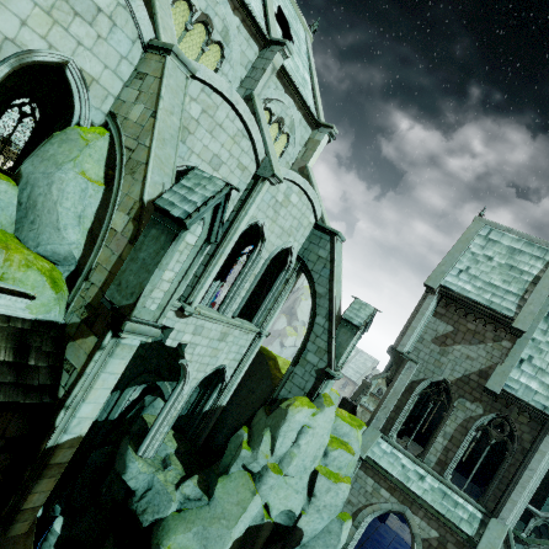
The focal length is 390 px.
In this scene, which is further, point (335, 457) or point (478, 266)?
point (478, 266)

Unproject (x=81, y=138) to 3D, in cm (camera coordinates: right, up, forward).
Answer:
(-466, 330, 1000)

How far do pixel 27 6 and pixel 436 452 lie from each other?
74.4ft

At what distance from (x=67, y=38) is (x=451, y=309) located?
20008mm

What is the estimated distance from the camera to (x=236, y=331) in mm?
19025

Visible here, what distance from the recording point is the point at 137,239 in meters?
8.63

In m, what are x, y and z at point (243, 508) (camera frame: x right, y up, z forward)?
(-1.23, -9.44, 15.64)

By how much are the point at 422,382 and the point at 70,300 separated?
17.8 metres

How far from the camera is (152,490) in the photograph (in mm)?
17186

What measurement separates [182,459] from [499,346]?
663 inches

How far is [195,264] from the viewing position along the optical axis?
8.67 metres

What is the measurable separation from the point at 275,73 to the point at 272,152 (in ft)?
13.8

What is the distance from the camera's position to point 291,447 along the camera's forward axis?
54.9 ft

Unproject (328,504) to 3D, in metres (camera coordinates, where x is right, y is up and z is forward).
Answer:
(2.42, -10.23, 17.10)

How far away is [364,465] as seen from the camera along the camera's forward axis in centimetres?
2028

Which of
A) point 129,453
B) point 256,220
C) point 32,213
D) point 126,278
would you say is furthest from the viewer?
point 129,453

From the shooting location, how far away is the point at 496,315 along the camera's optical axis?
772 inches

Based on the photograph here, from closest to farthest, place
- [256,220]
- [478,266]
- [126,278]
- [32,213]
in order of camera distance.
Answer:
[126,278] → [32,213] → [256,220] → [478,266]

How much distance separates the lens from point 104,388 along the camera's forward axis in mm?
8432

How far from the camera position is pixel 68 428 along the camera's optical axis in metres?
8.23

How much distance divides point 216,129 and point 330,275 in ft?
29.0

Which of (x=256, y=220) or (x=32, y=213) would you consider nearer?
(x=32, y=213)
